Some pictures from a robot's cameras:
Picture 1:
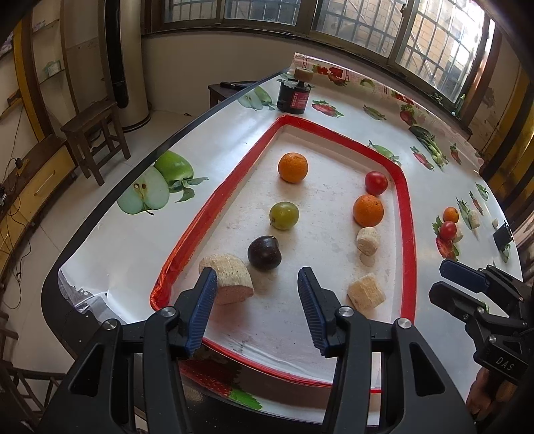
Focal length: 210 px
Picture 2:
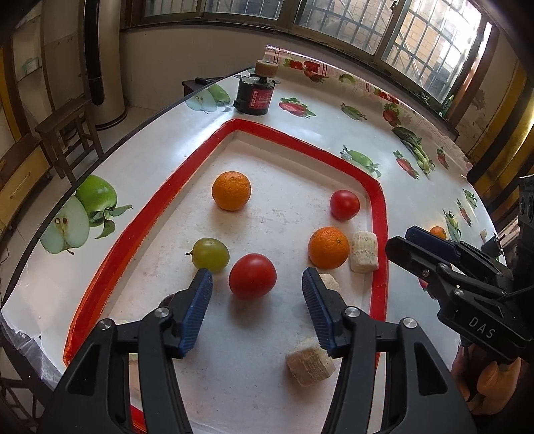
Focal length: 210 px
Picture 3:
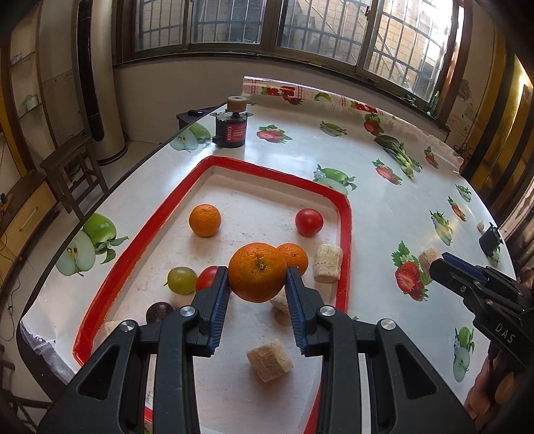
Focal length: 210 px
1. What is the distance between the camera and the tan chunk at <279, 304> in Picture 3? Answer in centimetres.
16.5
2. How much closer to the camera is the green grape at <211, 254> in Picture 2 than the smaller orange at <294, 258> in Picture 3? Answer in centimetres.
4.5
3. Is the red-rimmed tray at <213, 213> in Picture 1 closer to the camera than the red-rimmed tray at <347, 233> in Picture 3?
yes
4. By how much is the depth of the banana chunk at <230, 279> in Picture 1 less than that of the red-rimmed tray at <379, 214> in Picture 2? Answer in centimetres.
7.6
